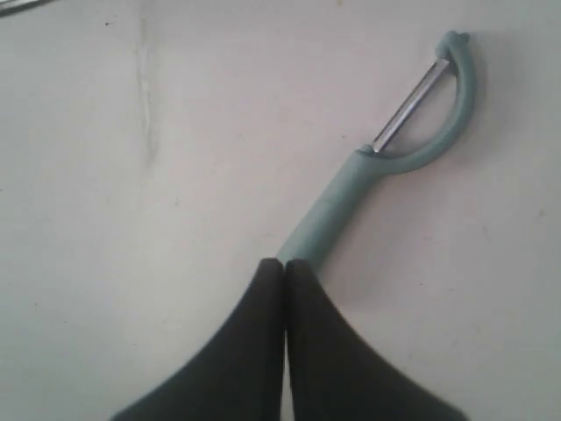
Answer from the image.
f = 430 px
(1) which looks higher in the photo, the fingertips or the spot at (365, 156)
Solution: the spot at (365, 156)
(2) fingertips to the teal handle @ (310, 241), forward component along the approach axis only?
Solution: 3.9 inches
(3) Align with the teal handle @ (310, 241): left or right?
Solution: right
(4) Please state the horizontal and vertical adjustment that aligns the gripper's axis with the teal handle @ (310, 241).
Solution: right 0.6 inches, then down 1.1 inches
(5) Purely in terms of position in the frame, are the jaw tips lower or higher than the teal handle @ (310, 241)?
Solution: lower
